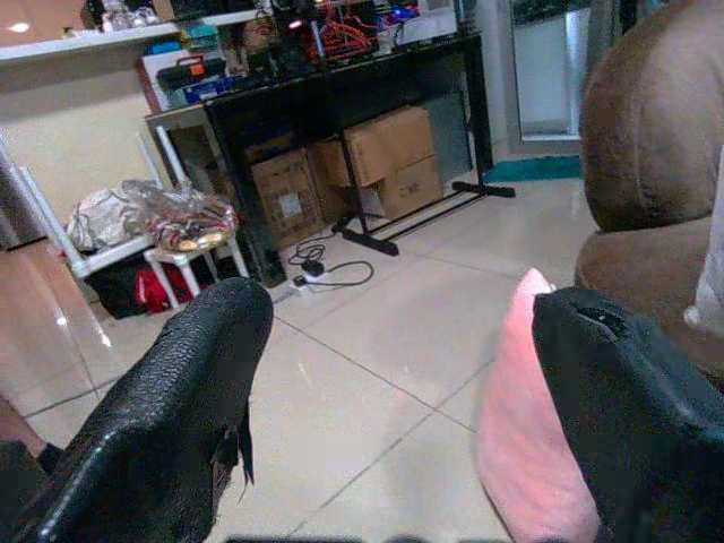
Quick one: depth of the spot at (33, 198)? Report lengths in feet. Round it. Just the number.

5

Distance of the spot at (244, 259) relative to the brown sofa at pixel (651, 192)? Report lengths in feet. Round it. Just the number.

4

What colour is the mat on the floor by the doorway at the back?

Teal green

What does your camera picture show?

It shows a cluttered room with a light tiled floor, seen from between two black gripper fingers.

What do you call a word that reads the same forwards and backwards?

A palindrome

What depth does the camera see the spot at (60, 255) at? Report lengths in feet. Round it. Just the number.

5

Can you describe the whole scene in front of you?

I see a room with a shiny tiled floor, with two black gripper fingers in the foreground and a soft pink object by the right one. Cardboard boxes sit under a dark table in the background, next to a small white stool with a plastic bag on it. Part of a brown padded piece of furniture is on the right, and a cluttered shelf runs along the wall at the upper left.

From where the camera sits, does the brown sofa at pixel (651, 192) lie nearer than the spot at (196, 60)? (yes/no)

Yes.

